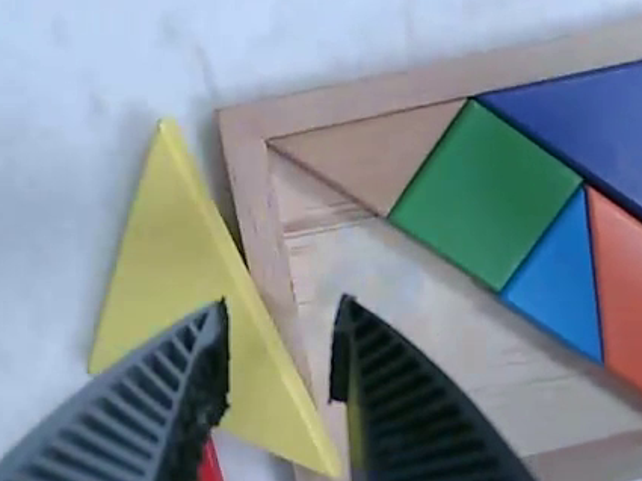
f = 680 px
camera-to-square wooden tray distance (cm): 16.2
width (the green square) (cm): 3.4
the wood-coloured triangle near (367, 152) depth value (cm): 16.4
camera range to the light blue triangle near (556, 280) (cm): 16.8
